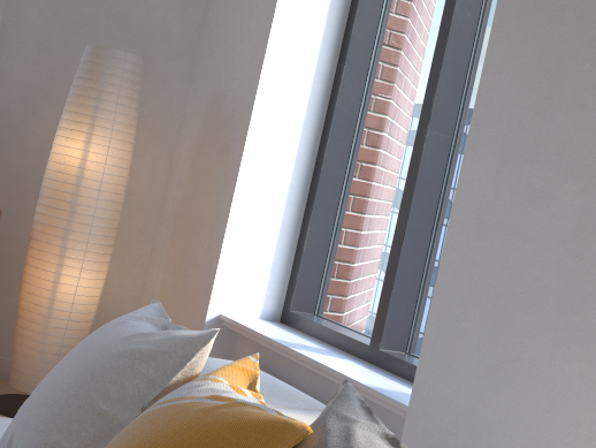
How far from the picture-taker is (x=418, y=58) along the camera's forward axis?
13.0 ft

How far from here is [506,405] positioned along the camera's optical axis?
264cm

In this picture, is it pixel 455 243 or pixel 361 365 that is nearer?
pixel 455 243

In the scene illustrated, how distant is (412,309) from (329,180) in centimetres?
74

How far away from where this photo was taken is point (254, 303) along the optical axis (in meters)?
4.16

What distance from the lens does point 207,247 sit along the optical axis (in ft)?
13.6

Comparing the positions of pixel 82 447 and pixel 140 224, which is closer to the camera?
pixel 82 447

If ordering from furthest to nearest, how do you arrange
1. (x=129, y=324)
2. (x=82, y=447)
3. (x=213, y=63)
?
(x=213, y=63), (x=129, y=324), (x=82, y=447)

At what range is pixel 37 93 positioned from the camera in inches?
187

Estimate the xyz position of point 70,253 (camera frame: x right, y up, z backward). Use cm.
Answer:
(-92, -12, -413)

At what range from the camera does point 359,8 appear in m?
4.15

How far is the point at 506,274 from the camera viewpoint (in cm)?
271

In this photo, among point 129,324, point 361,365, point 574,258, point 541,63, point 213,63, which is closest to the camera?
point 129,324

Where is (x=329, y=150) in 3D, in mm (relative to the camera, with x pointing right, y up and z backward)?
(129, 302, -4175)

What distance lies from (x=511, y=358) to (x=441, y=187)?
3.78ft

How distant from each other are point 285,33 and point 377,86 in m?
0.44

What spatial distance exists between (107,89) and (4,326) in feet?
4.37

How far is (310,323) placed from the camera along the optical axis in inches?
159

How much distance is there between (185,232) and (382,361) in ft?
3.74

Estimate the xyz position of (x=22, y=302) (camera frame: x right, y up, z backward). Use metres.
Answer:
(-1.13, -0.32, -4.20)

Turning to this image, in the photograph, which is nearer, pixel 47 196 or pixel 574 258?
pixel 574 258

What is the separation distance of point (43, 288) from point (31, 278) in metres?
0.07

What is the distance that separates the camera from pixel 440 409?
2839mm
